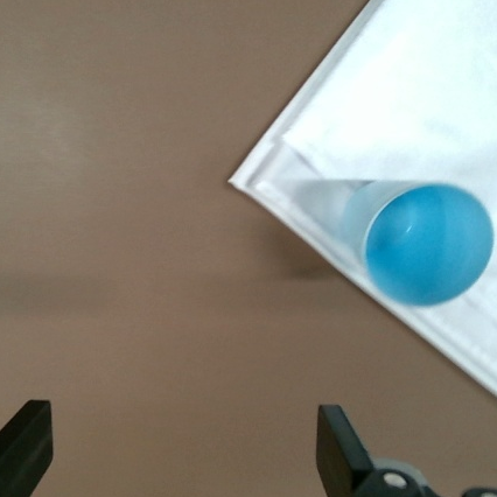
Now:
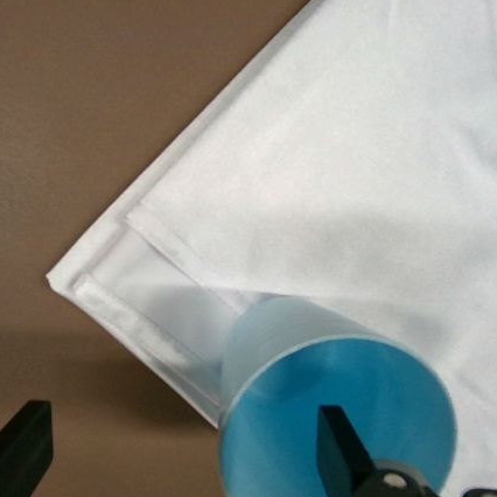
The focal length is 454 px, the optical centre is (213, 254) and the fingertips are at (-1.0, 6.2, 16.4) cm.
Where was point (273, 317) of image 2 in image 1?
[377, 189]
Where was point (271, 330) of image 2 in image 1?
[378, 193]
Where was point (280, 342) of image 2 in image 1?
[386, 197]
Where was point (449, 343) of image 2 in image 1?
[494, 205]
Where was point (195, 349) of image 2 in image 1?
[323, 220]
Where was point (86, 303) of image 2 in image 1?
[262, 192]
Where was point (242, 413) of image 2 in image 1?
[368, 248]
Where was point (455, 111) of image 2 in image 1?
[496, 40]
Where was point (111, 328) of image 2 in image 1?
[273, 209]
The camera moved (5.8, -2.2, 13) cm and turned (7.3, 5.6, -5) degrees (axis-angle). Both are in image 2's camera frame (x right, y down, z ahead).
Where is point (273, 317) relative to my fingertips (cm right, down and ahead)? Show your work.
Match in image 1: (377, 189)
Lens distortion: small
With the camera's turn undone = (377, 189) rotated by (-7.3, -5.6, 5) degrees = (330, 260)
Parallax in x = 330 - 273 = 57 px
Pixels from centre = 330 - 213 = 117 px
Depth = (focal length × move right - pixels from centre × move ahead) / parallax = (454 × 5.8 - 117 × 13) / 57 = (2633.2 - 1521) / 57 = 1112.2 / 57 = 19.5 cm
Right of the camera = (x - centre x) × depth / focal length = (273 - 213) × 19.5 / 454 = 2.6 cm
Down from the camera = (y - centre y) × depth / focal length = (317 - 254) × 19.5 / 454 = 2.7 cm
From the fingertips = (right, down, depth) - fingertips = (2.6, 2.7, 19.5) - (-1.0, 6.2, 16.4) = (3.6, -3.5, 3.1) cm
Between the fingers? no
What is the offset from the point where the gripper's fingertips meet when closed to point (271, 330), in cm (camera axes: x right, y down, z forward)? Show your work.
Match in image 1: (378, 193)
Lens distortion: small
With the camera's turn undone = (378, 193) rotated by (-7.3, -5.6, 5) degrees = (330, 264)
Parallax in y = 264 - 330 = -66 px
Pixels from centre = 264 - 254 = 10 px
Depth = (focal length × move down - pixels from centre × move ahead) / parallax = (454 × (-2.2) - 10 × 13) / (-66) = (-998.8 - 130) / (-66) = -1128.8 / (-66) = 17.1 cm
Right of the camera = (x - centre x) × depth / focal length = (271 - 213) × 17.1 / 454 = 2.2 cm
Down from the camera = (y - centre y) × depth / focal length = (330 - 254) × 17.1 / 454 = 2.9 cm
From the fingertips = (right, down, depth) - fingertips = (2.2, 2.9, 17.1) - (-1.0, 6.2, 16.4) = (3.2, -3.3, 0.7) cm
Between the fingers? no
